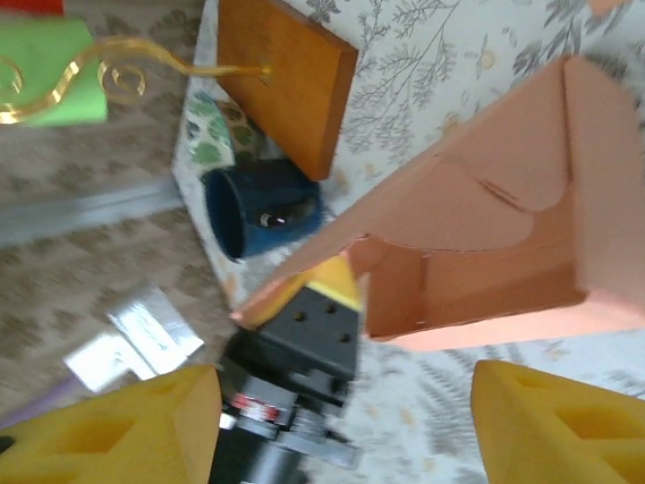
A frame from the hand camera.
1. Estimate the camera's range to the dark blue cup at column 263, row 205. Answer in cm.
37.5 centimeters
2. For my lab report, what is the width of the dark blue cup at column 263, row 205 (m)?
0.079 meters
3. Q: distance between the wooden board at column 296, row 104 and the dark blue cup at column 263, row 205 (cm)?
9.4 centimeters
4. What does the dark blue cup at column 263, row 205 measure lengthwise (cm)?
11.3 centimeters
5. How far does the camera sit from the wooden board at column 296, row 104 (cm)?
38.9 centimeters
